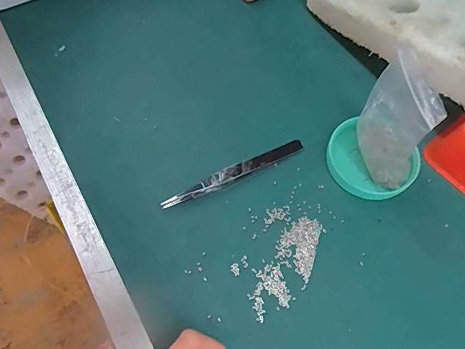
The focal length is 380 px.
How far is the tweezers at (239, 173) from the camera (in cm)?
28.5
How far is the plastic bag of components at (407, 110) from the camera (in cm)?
25.7
